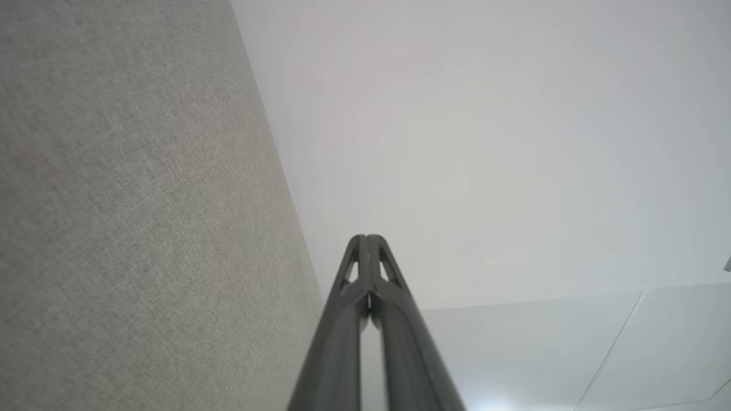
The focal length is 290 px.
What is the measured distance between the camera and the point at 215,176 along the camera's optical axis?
0.239 meters

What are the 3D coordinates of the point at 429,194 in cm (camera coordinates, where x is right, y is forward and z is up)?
(14.1, 63.9, 2.5)

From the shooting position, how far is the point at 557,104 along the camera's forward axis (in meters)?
0.511

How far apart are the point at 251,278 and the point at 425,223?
475 millimetres

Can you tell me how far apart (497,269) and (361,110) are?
0.520 m

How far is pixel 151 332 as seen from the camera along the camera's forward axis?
16.8cm

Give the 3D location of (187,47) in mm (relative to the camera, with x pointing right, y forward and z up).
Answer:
(-137, 220, 122)

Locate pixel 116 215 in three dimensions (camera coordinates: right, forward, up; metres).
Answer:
(-0.131, 0.153, -0.005)

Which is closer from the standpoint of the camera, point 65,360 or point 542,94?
point 65,360

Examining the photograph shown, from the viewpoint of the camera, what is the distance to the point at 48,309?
0.395 ft

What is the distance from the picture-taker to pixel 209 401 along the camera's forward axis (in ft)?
0.680

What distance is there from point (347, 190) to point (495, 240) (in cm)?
36.9

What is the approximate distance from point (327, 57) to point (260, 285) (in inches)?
15.60

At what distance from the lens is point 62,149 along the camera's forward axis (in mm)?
129

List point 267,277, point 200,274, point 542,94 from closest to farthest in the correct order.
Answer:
point 200,274 < point 267,277 < point 542,94

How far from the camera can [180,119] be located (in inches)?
8.05

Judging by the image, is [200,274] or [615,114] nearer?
[200,274]

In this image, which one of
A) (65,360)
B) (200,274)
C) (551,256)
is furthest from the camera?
(551,256)

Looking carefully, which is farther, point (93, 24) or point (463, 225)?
point (463, 225)

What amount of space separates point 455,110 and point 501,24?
0.149 metres

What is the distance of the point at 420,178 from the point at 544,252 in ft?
1.198

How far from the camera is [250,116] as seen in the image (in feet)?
1.056

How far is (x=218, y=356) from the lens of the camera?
219 millimetres
